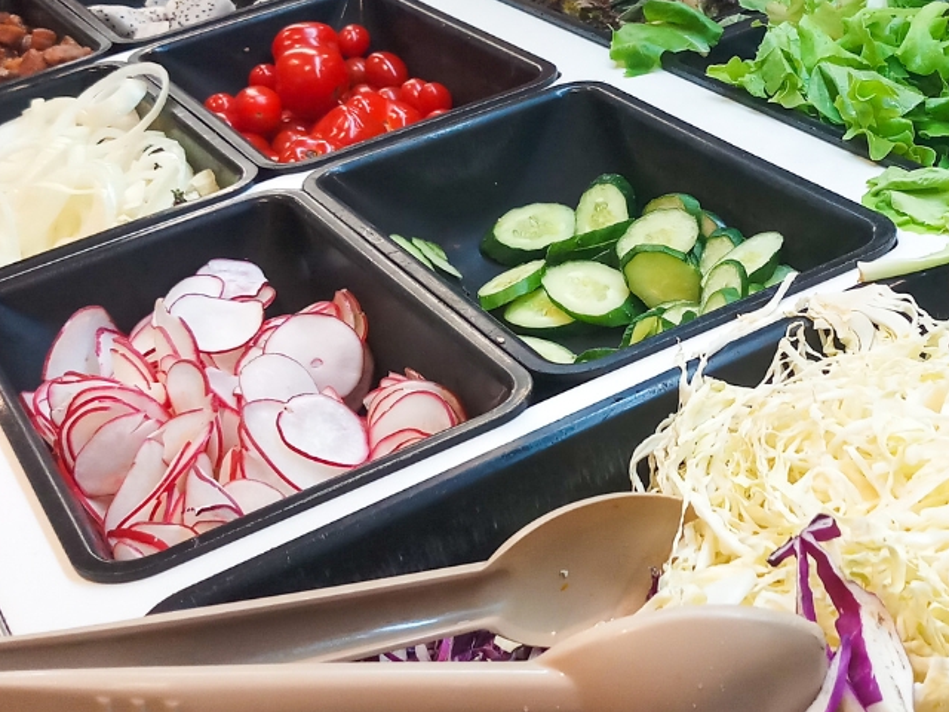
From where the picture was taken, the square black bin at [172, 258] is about 25.0 inches away.
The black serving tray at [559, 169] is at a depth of 28.8 inches.
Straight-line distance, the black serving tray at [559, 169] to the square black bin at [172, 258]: 6.6 inches.
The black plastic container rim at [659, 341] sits 21.4 inches from the camera.
